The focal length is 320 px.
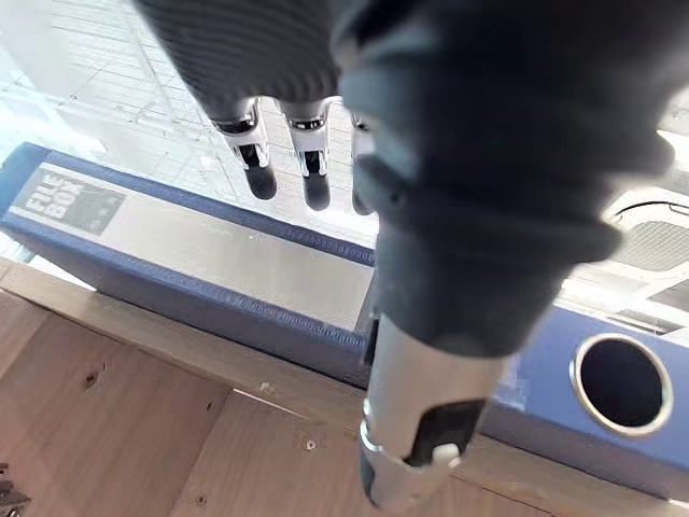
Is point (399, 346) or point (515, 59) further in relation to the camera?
point (399, 346)

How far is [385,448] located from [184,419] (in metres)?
0.368

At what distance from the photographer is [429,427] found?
0.088 meters

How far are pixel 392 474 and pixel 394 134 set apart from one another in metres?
0.110

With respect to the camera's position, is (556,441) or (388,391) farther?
(556,441)

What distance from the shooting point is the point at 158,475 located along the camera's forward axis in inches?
14.39

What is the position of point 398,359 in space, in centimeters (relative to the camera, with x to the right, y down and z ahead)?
(1.0, 2.1, 7.6)

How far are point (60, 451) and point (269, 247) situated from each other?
0.236m

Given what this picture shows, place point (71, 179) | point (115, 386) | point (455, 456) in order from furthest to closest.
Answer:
point (115, 386), point (71, 179), point (455, 456)

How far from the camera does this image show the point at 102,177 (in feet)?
0.539

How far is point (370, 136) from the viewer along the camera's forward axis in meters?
0.093

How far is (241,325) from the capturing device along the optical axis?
0.156m

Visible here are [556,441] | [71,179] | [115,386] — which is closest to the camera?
[556,441]

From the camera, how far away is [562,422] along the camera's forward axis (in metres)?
0.113

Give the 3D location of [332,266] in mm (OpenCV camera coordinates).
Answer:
(-10, 0, 140)

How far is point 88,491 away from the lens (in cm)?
26.4

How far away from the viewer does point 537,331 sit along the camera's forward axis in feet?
0.411

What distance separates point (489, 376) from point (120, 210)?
173mm

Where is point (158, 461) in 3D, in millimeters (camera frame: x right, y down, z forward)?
(-215, 213, 358)

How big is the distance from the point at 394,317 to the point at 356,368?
0.279ft

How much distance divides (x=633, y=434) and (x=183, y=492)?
19.57 inches

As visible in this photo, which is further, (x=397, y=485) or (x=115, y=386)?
(x=115, y=386)

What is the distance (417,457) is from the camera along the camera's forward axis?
0.102 meters
